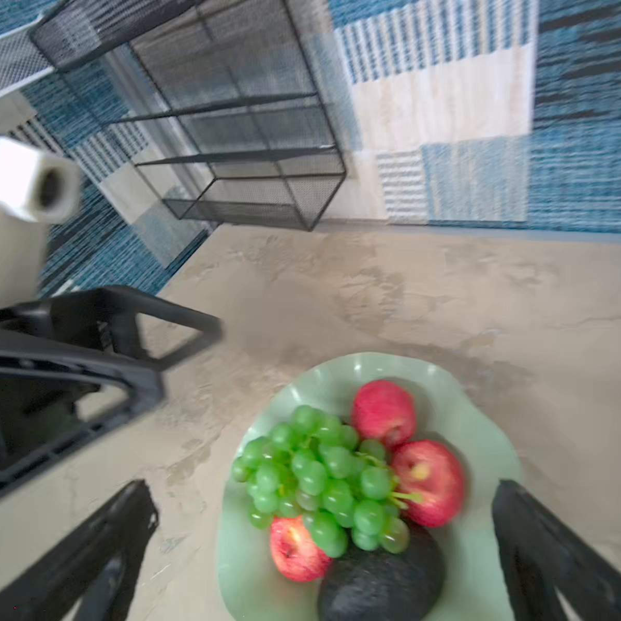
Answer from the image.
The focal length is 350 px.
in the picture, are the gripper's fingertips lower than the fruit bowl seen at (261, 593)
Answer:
no
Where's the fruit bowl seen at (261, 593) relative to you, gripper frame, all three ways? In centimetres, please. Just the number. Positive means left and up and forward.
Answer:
(+4.0, -18.4, +6.9)
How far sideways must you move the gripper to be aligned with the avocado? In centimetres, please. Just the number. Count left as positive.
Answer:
-3.6
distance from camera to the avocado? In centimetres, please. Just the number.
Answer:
21.4
